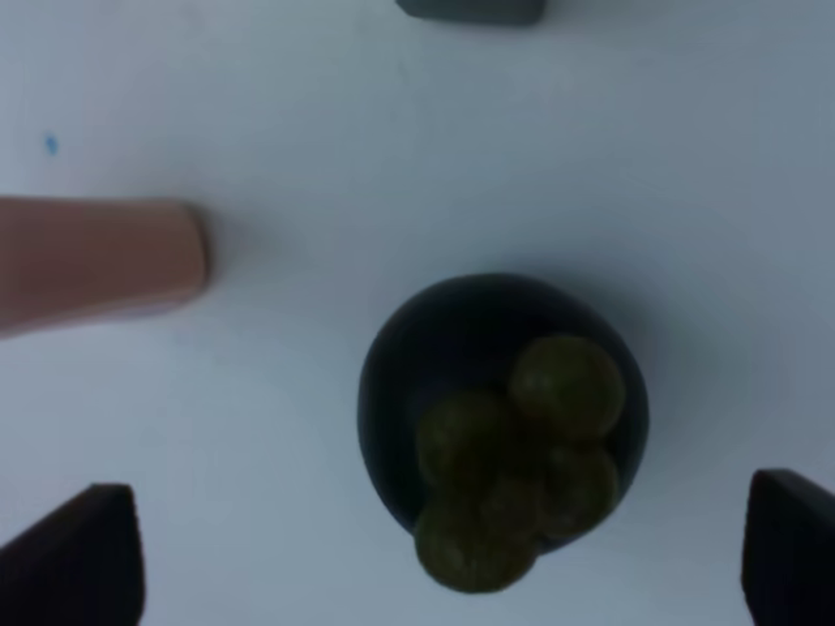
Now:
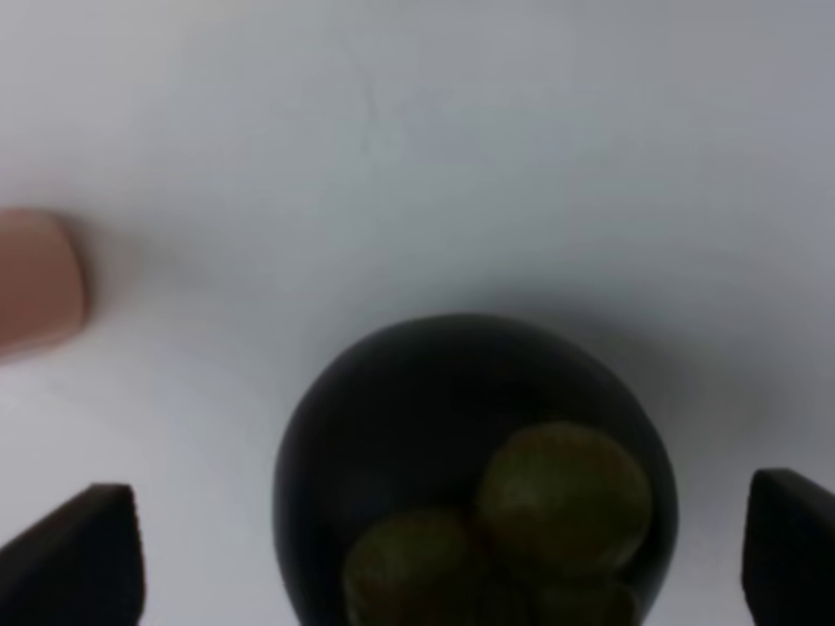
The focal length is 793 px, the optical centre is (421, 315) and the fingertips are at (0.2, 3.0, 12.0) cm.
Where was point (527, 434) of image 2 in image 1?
[542, 341]
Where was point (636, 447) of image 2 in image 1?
[617, 359]
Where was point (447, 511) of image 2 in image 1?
[486, 393]
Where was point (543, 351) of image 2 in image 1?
[547, 295]
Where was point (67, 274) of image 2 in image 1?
[197, 246]
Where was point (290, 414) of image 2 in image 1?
[369, 345]
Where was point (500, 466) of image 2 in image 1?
[523, 361]
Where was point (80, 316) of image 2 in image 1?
[201, 280]
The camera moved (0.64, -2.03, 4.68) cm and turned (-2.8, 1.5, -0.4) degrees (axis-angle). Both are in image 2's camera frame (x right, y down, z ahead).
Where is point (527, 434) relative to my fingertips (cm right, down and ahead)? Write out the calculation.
In image 1: (542, 341)
Lens distortion: small
Without the rotation = (542, 341) rotated by (2.8, -1.5, 0.4) degrees = (521, 303)
Shift in y = 303 - 434 = -131 px
Pixels from centre = 303 - 315 = -12 px
Depth = (focal length · move down - pixels from centre · move ahead) / shift = (793 · (-2.03) - (-12) · 4.68) / (-131) = (-1609.79 - (-56.16)) / (-131) = -1553.63 / (-131) = 11.9 cm
Right of the camera = (x - centre x) · depth / focal length = (527 - 421) · 11.9 / 793 = 1.6 cm
Down from the camera = (y - centre y) · depth / focal length = (434 - 315) · 11.9 / 793 = 1.8 cm
From the fingertips = (right, down, depth) - fingertips = (1.6, 1.8, 11.9) - (0.2, 3.0, 12.0) = (1.4, -1.2, -0.1) cm
Is that point where the fingertips would close? maybe
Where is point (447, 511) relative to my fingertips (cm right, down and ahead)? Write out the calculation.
In image 1: (486, 393)
Lens distortion: small
Without the rotation = (486, 393) rotated by (2.8, -1.5, 0.4) degrees = (465, 354)
Shift in y = 354 - 511 = -157 px
Pixels from centre = 354 - 315 = 39 px
Depth = (focal length · move down - pixels from centre · move ahead) / shift = (793 · (-2.03) - 39 · 4.68) / (-157) = (-1609.79 - 182.52) / (-157) = -1792.31 / (-157) = 11.4 cm
Right of the camera = (x - centre x) · depth / focal length = (447 - 421) · 11.4 / 793 = 0.4 cm
Down from the camera = (y - centre y) · depth / focal length = (511 - 315) · 11.4 / 793 = 2.8 cm
From the fingertips = (right, down, depth) - fingertips = (0.4, 2.8, 11.4) - (0.2, 3.0, 12.0) = (0.2, -0.2, -0.6) cm
Is that point where the fingertips would close? yes
